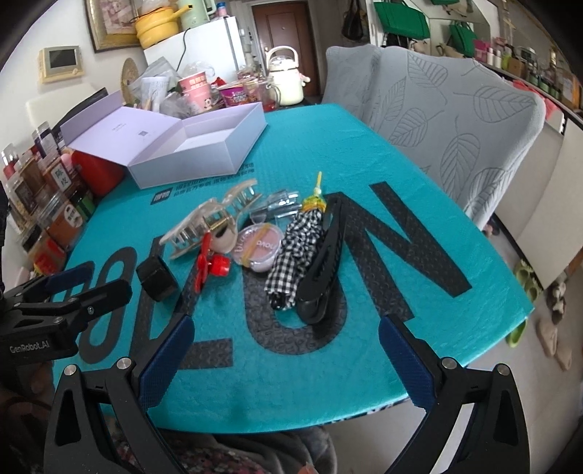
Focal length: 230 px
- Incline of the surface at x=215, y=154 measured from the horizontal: 90°
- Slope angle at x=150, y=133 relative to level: 34°
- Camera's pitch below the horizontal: 46°
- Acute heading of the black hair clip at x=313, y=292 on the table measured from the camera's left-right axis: 71°
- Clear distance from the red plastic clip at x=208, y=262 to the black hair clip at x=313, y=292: 7.1 cm
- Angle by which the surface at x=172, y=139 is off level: 89°
